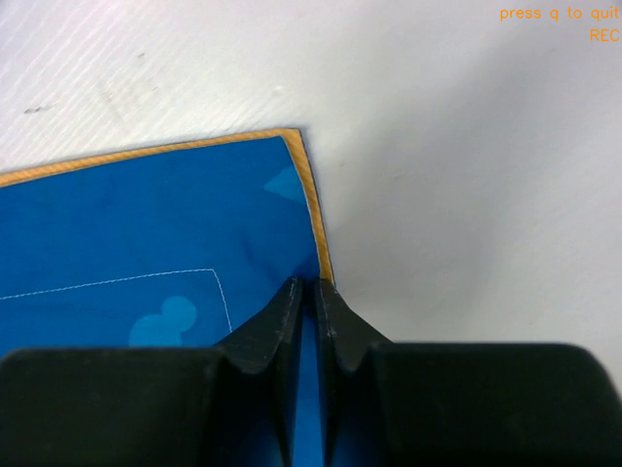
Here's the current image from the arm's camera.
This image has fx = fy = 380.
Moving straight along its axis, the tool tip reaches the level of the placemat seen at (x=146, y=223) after 9 millimetres.
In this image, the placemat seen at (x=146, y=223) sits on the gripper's left.
